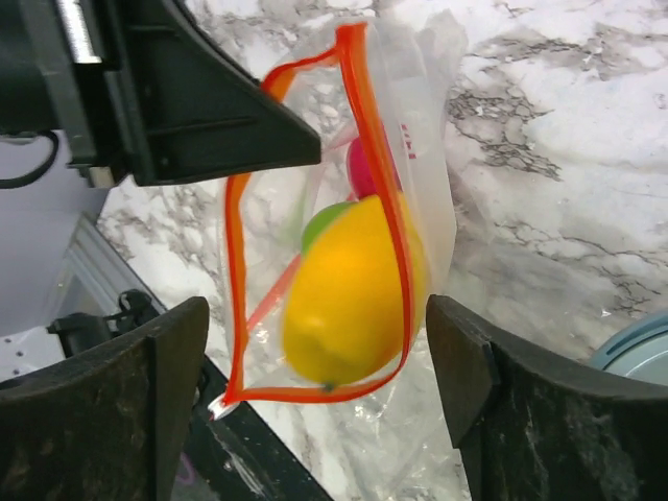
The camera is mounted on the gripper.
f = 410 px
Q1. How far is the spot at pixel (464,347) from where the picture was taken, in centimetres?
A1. 10.7 centimetres

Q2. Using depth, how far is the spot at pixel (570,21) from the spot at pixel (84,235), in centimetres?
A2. 72.1 centimetres

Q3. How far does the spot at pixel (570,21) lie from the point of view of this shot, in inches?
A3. 12.9 inches

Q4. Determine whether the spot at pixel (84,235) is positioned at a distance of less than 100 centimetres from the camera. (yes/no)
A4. Yes

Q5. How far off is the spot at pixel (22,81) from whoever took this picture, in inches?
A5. 6.0 inches

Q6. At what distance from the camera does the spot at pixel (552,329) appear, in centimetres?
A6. 32.5 centimetres

